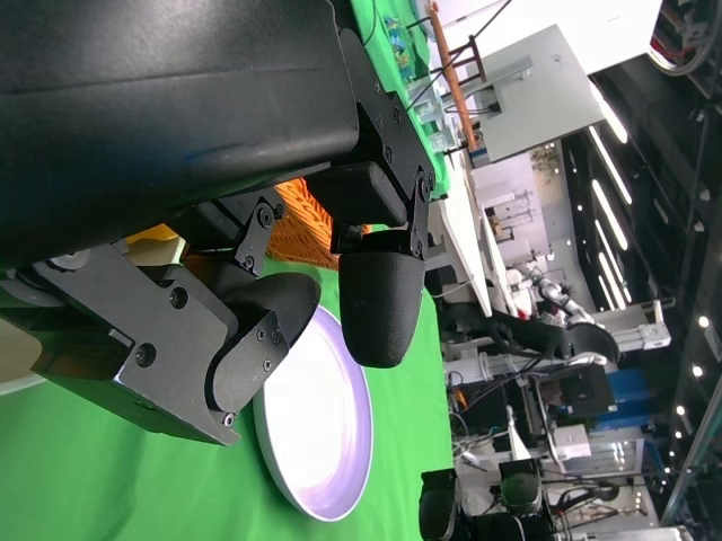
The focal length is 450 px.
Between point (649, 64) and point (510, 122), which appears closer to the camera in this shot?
point (510, 122)

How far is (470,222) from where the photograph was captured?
1.810 meters

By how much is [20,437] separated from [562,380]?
3.806 meters

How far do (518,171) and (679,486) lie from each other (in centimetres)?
343.7

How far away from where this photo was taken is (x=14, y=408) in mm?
206

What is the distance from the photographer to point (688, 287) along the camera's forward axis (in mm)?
4062

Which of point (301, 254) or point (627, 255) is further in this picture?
point (627, 255)

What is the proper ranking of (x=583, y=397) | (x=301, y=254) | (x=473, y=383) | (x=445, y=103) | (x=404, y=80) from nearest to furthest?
(x=301, y=254) → (x=404, y=80) → (x=445, y=103) → (x=473, y=383) → (x=583, y=397)

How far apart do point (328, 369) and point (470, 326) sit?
179.6cm

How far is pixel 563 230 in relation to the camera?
183.16 inches

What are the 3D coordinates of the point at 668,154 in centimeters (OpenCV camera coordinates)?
(260.9, -101.7, 381.1)

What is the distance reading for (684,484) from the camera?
4.151m

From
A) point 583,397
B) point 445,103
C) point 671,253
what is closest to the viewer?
point 445,103

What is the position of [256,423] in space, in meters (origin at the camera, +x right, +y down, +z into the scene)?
(-0.086, 0.117, 0.340)

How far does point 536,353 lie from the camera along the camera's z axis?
84.25 inches

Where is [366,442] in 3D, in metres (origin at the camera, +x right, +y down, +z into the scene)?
(-0.003, 0.186, 0.482)

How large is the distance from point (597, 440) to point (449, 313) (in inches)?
135.85

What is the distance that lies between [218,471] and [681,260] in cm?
482.5

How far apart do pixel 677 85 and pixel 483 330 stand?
9.318ft

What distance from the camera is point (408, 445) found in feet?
2.169

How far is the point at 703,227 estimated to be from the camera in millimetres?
3635

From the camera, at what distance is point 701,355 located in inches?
158.39

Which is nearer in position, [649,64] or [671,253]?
[649,64]
